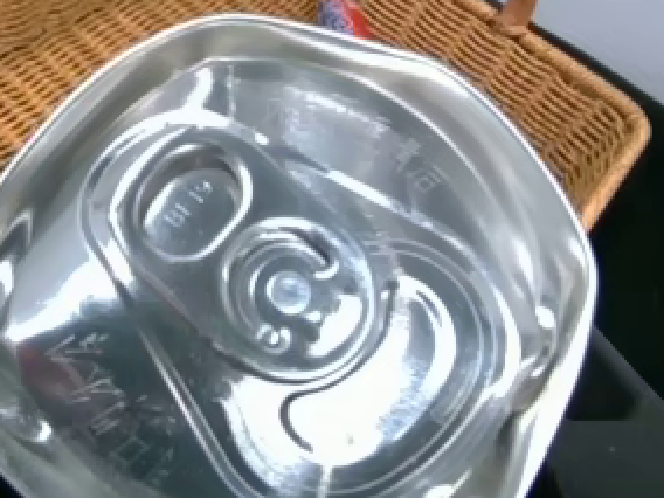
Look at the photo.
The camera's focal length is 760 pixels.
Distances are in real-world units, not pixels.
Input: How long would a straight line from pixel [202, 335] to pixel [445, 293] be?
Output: 2.6 centimetres
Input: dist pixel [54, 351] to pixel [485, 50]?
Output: 43.9 centimetres
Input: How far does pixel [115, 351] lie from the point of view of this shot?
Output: 7.5 centimetres
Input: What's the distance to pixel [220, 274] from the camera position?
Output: 7.9 centimetres
